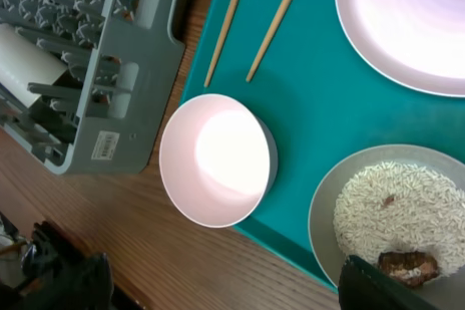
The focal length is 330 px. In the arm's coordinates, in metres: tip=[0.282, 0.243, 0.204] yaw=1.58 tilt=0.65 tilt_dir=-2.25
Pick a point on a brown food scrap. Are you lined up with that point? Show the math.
Brown food scrap: at (410, 268)
Where the gripper would land if it went straight down: (346, 188)
Error right in the picture ~ 0.048 m
Error up in the picture ~ -0.050 m
Picture right, in the arm's axes = (cos(yaw), sin(yaw)) = (cos(1.58), sin(1.58)) = (-0.009, 1.000)
Picture up, in the arm's axes = (-sin(yaw), cos(yaw)) = (-1.000, -0.009)
Move = error right * picture right + error up * picture up = 0.048 * (-0.009, 1.000) + (-0.050) * (-1.000, -0.009) = (0.050, 0.048) m
New position = tip + move = (0.282, 0.243) + (0.050, 0.048) = (0.332, 0.291) m
Distance to move = sqrt(0.050**2 + 0.048**2) = 0.069 m
Lined up (within 0.02 m)? 0.069 >= 0.02, so no
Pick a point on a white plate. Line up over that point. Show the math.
White plate: at (445, 29)
Where the gripper would land if it went straight down: (346, 188)
Error right in the picture ~ 0.066 m
Error up in the picture ~ 0.119 m
Picture right, in the arm's axes = (cos(yaw), sin(yaw)) = (cos(1.58), sin(1.58)) = (-0.009, 1.000)
Picture up, in the arm's axes = (-sin(yaw), cos(yaw)) = (-1.000, -0.009)
Move = error right * picture right + error up * picture up = 0.066 * (-0.009, 1.000) + 0.119 * (-1.000, -0.009) = (-0.120, 0.065) m
New position = tip + move = (0.282, 0.243) + (-0.120, 0.065) = (0.162, 0.308) m
Distance to move = sqrt((-0.120)**2 + 0.065**2) = 0.136 m
Already lined up (within 0.02 m)? 0.136 >= 0.02, so no
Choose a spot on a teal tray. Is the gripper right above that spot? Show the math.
Teal tray: at (334, 109)
Where the gripper would land if it went straight down: (346, 188)
Error right in the picture ~ -0.013 m
Error up in the picture ~ 0.066 m
Picture right, in the arm's axes = (cos(yaw), sin(yaw)) = (cos(1.58), sin(1.58)) = (-0.009, 1.000)
Picture up, in the arm's axes = (-sin(yaw), cos(yaw)) = (-1.000, -0.009)
Move = error right * picture right + error up * picture up = -0.013 * (-0.009, 1.000) + 0.066 * (-1.000, -0.009) = (-0.066, -0.014) m
New position = tip + move = (0.282, 0.243) + (-0.066, -0.014) = (0.216, 0.229) m
Distance to move = sqrt((-0.066)**2 + (-0.014)**2) = 0.067 m
Lined up (within 0.02 m)? 0.067 >= 0.02, so no
